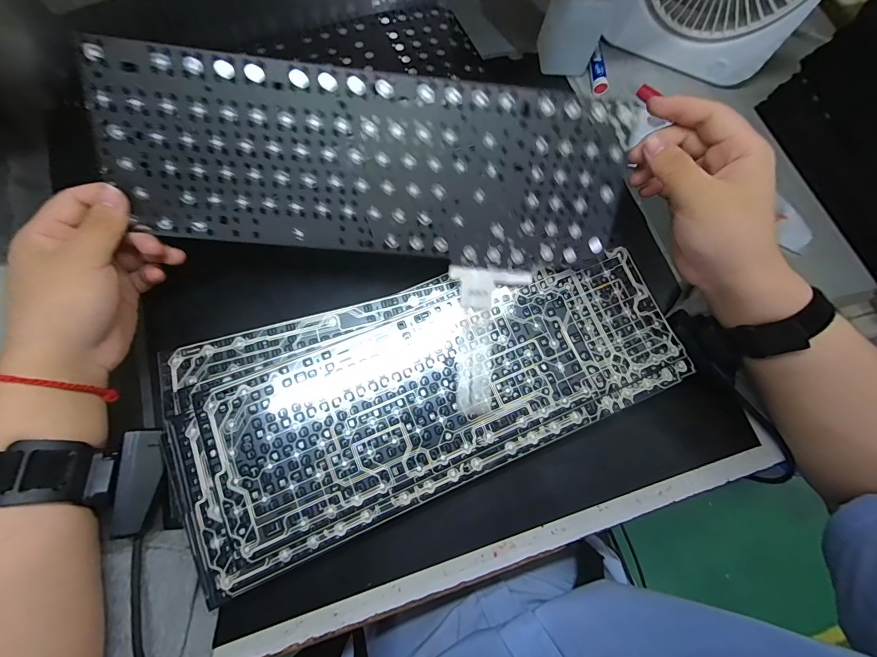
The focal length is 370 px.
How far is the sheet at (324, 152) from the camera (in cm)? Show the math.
Endpoints: (92, 131), (621, 194)
Real span ≈ 38.3 cm
Span in pixels = √((621 - 92)² + (194 - 131)²) = 533 px
Depth = focal length × real span / span in pixels = 370 × 38.3 / 533 = 26.6 cm
